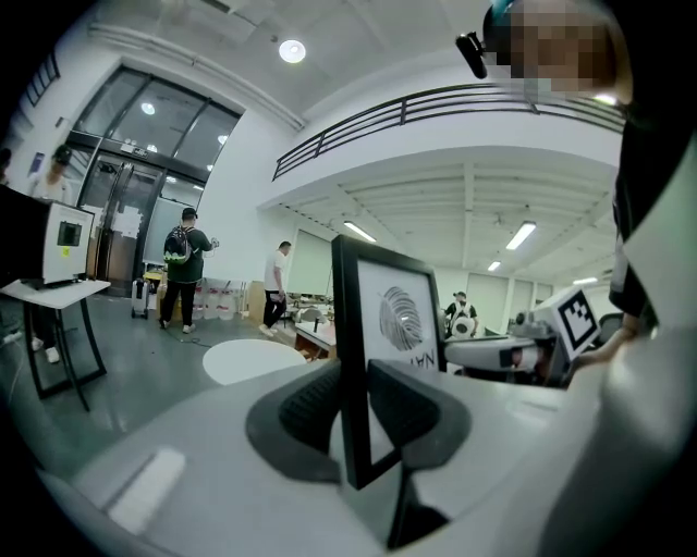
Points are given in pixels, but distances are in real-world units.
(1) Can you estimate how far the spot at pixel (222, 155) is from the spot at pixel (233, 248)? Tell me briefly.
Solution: 2.01 meters
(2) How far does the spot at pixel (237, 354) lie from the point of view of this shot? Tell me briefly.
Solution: 0.75 meters from the camera.
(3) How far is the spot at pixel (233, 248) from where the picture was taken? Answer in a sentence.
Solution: The camera is 3.00 meters from the spot at pixel (233, 248).
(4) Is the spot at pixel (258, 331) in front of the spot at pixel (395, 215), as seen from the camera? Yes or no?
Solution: Yes.
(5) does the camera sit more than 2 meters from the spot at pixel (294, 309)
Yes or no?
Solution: Yes.
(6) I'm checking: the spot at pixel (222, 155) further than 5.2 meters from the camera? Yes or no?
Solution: No.
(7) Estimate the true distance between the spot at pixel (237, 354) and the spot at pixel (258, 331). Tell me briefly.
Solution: Close to 2.07 meters.
